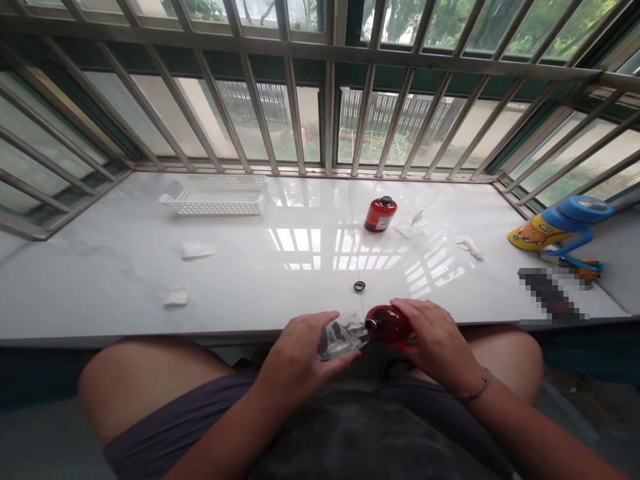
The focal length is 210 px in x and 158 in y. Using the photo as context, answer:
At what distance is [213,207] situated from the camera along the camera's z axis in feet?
2.07

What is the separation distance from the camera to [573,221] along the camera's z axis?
1.356ft

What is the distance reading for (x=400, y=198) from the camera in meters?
0.81

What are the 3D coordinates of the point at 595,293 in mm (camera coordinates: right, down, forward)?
(736, 189, 458)

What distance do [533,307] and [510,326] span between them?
0.299ft

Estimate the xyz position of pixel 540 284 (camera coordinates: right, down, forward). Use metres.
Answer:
(0.585, 0.157, 0.474)

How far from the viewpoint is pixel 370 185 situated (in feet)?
2.54

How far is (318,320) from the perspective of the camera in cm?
30.3

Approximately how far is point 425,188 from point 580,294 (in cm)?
62.5

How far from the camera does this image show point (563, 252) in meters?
0.46

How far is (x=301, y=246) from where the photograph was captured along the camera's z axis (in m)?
1.42

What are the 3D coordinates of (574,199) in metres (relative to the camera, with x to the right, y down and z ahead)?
(0.597, -0.125, 0.405)

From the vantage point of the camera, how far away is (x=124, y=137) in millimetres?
767

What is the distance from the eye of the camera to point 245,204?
616 mm
